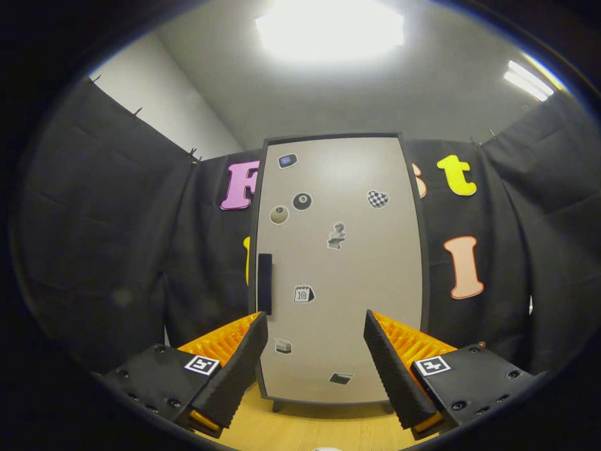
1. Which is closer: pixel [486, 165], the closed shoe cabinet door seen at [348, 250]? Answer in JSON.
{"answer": "closed shoe cabinet door seen at [348, 250]"}
